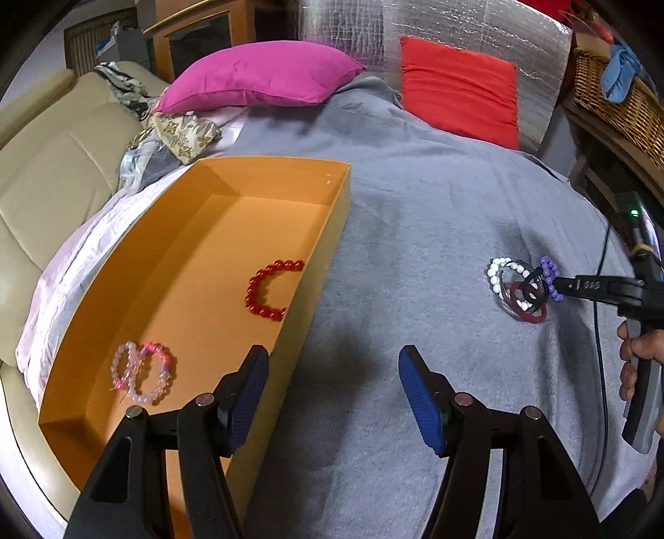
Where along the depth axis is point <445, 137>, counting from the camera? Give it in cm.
44.4
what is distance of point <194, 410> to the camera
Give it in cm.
6.6
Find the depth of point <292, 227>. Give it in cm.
26.5
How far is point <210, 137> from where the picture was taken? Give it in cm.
42.6
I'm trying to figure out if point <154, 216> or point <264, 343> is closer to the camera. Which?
point <264, 343>
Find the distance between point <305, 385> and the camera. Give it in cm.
17.5
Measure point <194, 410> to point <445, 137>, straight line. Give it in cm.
59.7
